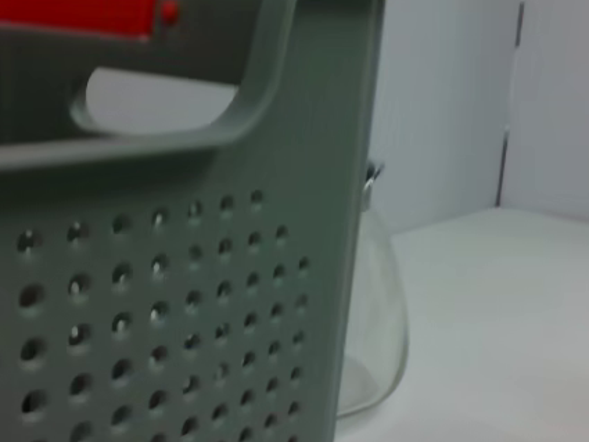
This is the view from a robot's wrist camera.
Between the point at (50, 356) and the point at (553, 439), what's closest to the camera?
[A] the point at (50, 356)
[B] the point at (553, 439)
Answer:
A
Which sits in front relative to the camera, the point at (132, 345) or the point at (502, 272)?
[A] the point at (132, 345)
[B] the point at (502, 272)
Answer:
A
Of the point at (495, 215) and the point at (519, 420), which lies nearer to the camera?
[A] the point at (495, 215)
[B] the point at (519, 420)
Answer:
B
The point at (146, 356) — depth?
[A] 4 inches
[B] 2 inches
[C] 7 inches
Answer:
C
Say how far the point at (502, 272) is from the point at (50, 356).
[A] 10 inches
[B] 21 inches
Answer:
B
